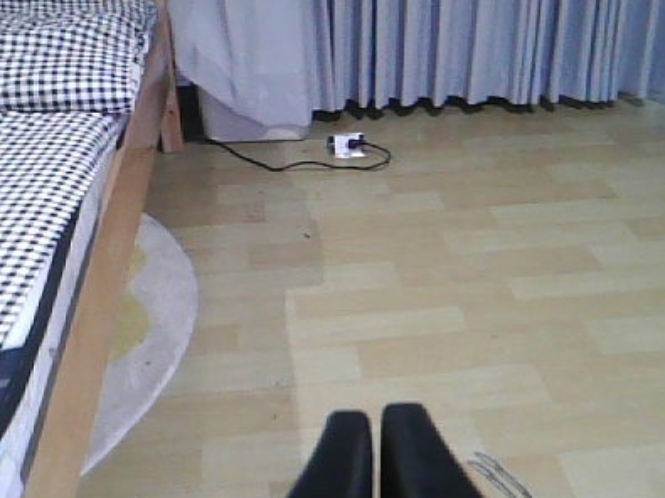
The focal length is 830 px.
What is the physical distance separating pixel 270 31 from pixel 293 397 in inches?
53.88

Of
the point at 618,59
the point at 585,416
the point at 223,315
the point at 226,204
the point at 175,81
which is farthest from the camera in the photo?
the point at 618,59

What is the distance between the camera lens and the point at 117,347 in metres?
1.736

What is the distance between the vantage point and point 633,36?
287.1cm

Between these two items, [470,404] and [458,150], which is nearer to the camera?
[470,404]

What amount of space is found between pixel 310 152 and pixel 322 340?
1.035 meters

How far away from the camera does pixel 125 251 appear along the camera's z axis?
1.554 m

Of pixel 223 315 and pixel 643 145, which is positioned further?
pixel 643 145

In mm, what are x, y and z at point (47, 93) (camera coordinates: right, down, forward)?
(-515, -282, 1554)

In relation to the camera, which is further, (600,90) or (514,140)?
(600,90)

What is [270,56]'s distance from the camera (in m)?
2.603

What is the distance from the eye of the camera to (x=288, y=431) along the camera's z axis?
4.977 ft

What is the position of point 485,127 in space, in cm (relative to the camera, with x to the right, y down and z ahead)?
(52.0, -41.4, 282.3)

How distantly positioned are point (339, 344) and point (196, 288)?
397mm

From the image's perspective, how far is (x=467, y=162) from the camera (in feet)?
8.418

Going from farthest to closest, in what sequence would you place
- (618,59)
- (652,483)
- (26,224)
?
1. (618,59)
2. (652,483)
3. (26,224)

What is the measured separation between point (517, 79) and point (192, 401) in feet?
5.866

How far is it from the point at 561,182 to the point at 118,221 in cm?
140.0

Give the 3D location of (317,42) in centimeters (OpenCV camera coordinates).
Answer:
(-4.9, -67.0, 273.1)

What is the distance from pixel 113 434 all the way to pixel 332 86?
1619mm

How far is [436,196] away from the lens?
2.363 meters

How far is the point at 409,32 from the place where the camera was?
277.7 centimetres

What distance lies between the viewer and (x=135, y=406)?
1.582 meters
